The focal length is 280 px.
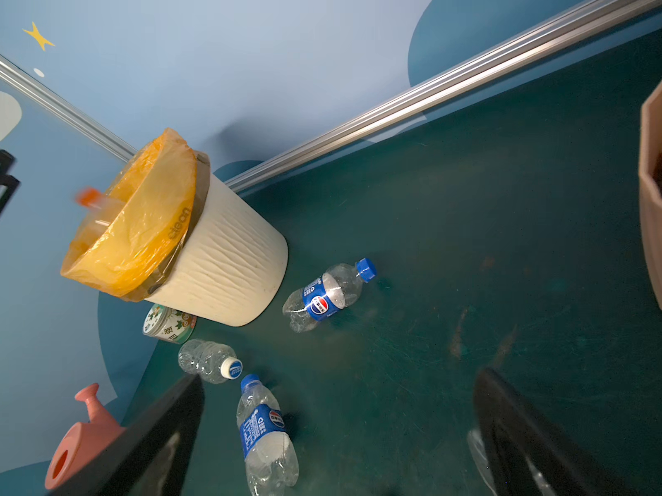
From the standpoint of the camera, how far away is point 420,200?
45.4 cm

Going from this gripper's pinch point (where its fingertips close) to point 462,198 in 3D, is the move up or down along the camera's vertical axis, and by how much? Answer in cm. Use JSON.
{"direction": "up", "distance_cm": 11.6}

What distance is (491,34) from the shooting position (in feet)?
1.246

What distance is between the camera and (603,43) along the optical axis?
37.4 cm

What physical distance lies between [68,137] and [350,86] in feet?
2.351

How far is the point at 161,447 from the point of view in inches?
3.10

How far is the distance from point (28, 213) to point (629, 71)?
1.102 meters

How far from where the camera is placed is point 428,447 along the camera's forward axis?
0.302 m

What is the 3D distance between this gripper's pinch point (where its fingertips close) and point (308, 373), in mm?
363

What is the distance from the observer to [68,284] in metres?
0.661

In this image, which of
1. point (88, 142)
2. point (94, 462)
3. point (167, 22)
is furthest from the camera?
point (88, 142)

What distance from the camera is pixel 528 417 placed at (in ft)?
0.247

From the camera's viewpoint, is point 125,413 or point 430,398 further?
point 125,413

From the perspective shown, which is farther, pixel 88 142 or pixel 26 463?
pixel 88 142

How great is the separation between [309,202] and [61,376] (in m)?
0.682

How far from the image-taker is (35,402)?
60.8cm

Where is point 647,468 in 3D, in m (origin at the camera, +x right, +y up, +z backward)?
(0.232, -0.151, -0.217)

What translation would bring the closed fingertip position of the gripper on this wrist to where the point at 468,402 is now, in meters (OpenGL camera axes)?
(0.139, -0.101, -0.201)

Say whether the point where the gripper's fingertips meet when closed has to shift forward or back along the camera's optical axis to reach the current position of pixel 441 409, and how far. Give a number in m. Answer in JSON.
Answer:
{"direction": "forward", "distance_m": 0.213}

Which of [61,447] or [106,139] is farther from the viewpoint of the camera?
[106,139]

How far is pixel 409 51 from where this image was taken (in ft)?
1.386

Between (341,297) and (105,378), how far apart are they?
0.693m

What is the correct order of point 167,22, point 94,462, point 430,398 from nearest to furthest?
point 94,462 → point 430,398 → point 167,22

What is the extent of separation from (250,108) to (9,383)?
739 mm

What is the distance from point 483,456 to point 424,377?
0.269 ft

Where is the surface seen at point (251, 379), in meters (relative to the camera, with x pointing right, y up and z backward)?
(-0.125, -0.192, -0.445)

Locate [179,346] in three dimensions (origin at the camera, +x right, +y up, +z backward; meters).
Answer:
(-0.378, -0.226, -0.699)
